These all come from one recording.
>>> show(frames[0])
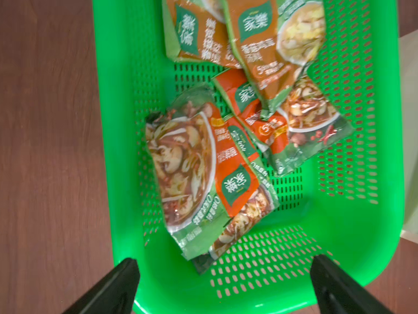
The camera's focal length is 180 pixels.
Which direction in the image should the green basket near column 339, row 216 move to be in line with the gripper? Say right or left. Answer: left
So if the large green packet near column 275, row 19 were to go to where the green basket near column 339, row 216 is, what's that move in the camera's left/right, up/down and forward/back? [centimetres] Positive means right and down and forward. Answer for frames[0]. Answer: (+8.4, +21.2, +2.1)
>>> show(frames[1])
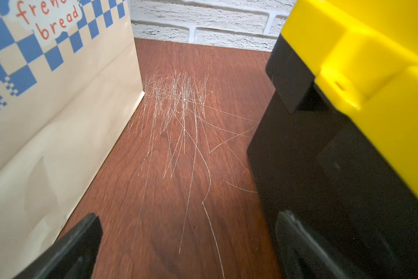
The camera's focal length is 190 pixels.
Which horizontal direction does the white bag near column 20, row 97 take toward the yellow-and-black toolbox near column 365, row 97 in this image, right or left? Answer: right
